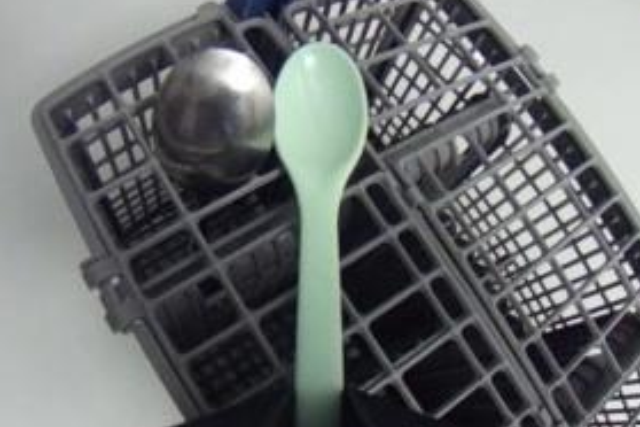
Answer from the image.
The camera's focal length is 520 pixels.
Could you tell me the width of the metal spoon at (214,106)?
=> About 1.0in
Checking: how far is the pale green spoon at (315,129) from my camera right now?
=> About 4.8in
